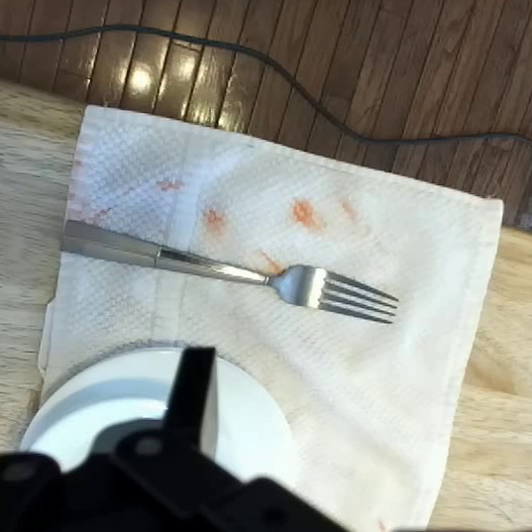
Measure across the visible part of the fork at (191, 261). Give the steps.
Physical size ~ 21.0 cm
Edge pixels: (63, 234), (396, 305)
Size in the image = sqrt((396 - 63)**2 + (305 - 234)**2) = 340 px
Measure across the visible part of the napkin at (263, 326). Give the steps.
Physical size ~ 27.3 cm
Edge pixels: (59, 274), (462, 377)
Size in the image = sqrt((462 - 59)**2 + (377 - 274)**2) = 416 px
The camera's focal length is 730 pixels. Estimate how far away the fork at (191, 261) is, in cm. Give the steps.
Depth = focal length * physical size / size in the image = 730 * 21.0 / 340 = 45.1 cm
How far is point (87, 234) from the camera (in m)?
0.424
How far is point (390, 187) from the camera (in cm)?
45.6
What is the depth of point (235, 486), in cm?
9.9
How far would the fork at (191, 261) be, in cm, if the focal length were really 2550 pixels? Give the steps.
Depth = focal length * physical size / size in the image = 2550 * 21.0 / 340 = 157.5 cm
